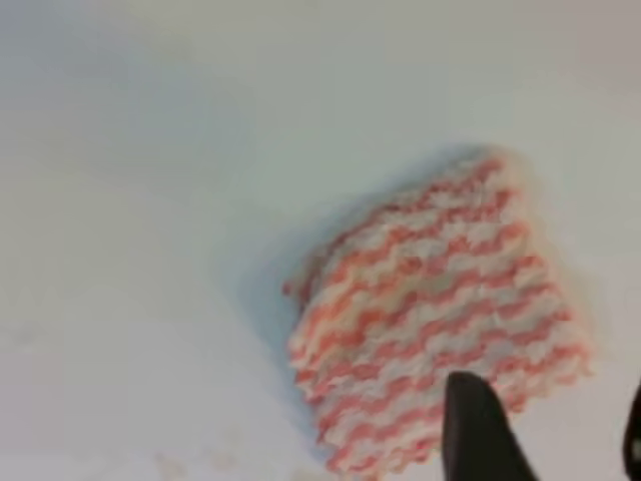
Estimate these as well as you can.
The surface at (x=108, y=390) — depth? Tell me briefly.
Maybe 276 millimeters.
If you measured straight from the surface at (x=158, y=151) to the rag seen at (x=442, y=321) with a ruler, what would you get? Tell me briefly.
roughly 144 millimeters
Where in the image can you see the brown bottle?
I can't answer that: there isn't a brown bottle in the photo.
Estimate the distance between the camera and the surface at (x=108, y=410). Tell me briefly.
275 millimeters or so.
